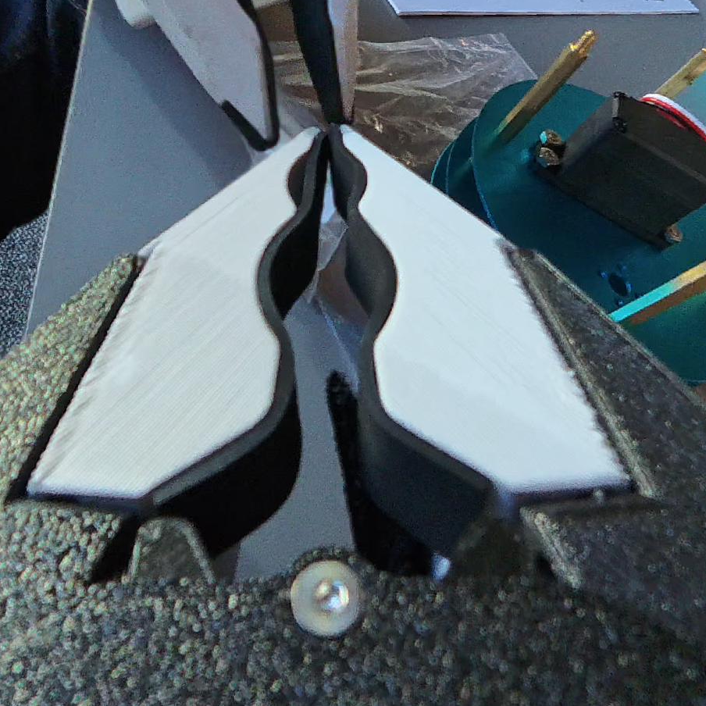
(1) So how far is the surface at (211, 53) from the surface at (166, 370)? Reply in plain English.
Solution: As the crow flies, the surface at (211, 53) to the surface at (166, 370) is 9.2 cm.
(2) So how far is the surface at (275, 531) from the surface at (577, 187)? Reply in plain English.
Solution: The vector from the surface at (275, 531) to the surface at (577, 187) has a length of 13.8 cm.
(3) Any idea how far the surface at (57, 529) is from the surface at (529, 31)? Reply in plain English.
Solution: In the real scene, the surface at (57, 529) and the surface at (529, 31) are separated by 34.3 cm, point to point.
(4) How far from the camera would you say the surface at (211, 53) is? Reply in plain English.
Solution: The depth at the surface at (211, 53) is 13.5 cm.
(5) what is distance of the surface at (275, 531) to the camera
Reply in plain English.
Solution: In camera coordinates, the surface at (275, 531) has a depth of 17.4 cm.
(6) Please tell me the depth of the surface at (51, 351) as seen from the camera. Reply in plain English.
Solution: Looking through the camera, the surface at (51, 351) is about 8.0 cm away.
